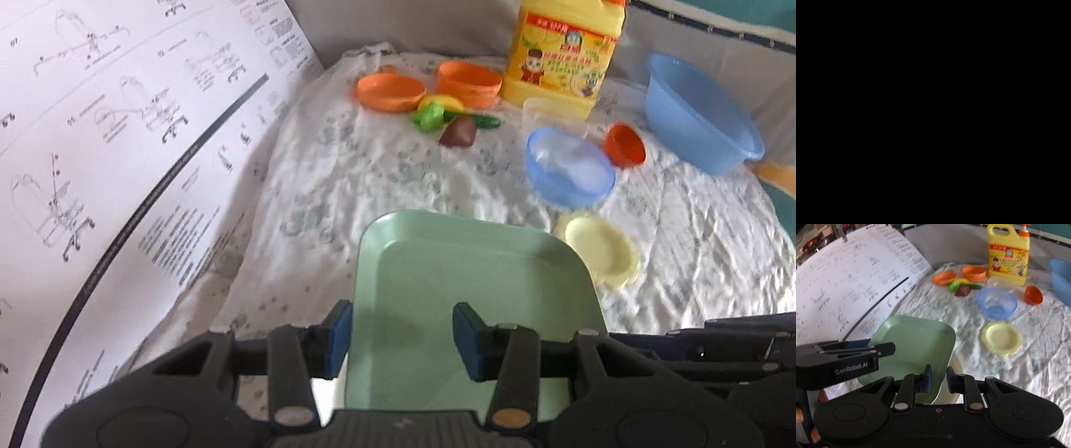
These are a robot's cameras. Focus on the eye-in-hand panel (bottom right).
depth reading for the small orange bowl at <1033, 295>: 11.9 inches
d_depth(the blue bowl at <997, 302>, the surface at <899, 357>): 6.2 inches
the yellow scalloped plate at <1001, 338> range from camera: 10.5 inches
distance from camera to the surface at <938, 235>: 19.6 inches
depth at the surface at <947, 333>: 7.3 inches
